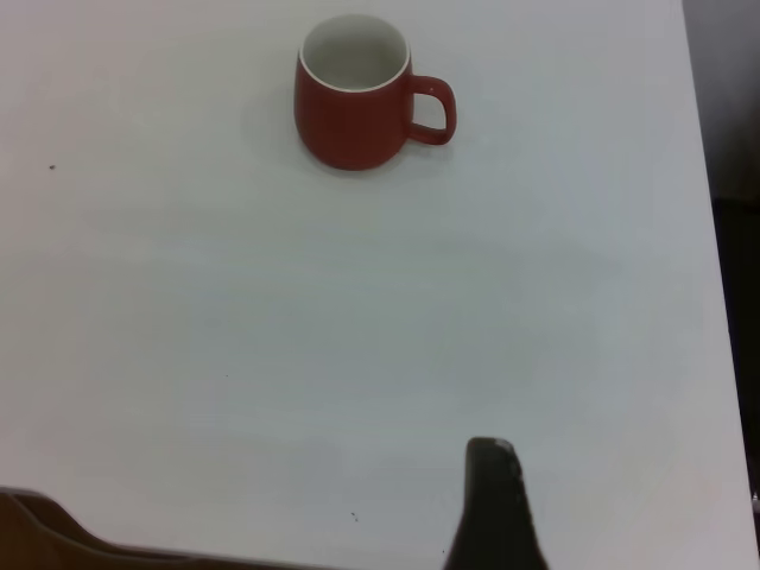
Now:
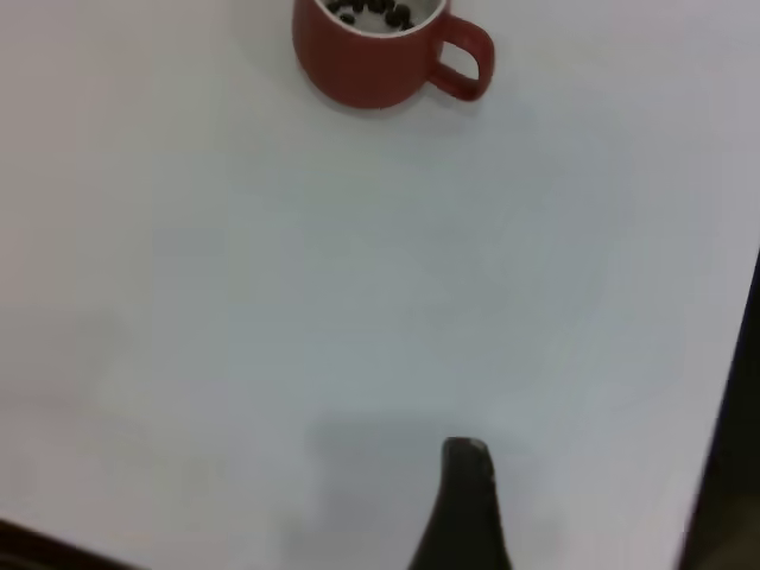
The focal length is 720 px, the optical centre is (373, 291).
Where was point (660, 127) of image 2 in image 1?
[599, 140]
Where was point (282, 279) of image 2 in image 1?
[321, 305]
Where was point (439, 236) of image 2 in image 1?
[444, 249]
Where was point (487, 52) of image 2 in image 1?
[446, 98]
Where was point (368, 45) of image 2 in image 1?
[355, 100]
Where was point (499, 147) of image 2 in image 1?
[475, 177]
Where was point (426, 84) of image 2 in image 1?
[407, 143]
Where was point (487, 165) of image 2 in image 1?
[469, 191]
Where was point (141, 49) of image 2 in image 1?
[175, 162]
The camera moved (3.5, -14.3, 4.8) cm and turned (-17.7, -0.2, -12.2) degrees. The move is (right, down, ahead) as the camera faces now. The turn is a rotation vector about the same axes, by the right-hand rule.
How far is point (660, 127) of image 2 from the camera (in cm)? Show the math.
Match in image 1: (599, 140)
Lens distortion: small
Without the rotation = (599, 140) rotated by (17.7, 0.2, 12.2) degrees = (682, -54)
Shift in y = -54 − 127 = -181 px
Pixels from centre = -54 − 291 = -345 px
Depth = (focal length × move down − pixels from centre × move ahead) / shift = (720 × (-14.3) − (-345) × 4.8) / (-181) = (-10296 − (-1656)) / (-181) = -8640 / (-181) = 47.7 cm
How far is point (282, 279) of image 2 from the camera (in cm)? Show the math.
Match in image 1: (321, 305)
Lens distortion: small
Without the rotation = (321, 305) rotated by (17.7, 0.2, 12.2) degrees = (344, 66)
Shift in y = 66 − 279 = -213 px
Pixels from centre = 66 − 291 = -225 px
Depth = (focal length × move down − pixels from centre × move ahead) / shift = (720 × (-14.3) − (-225) × 4.8) / (-213) = (-10296 − (-1080)) / (-213) = -9216 / (-213) = 43.3 cm
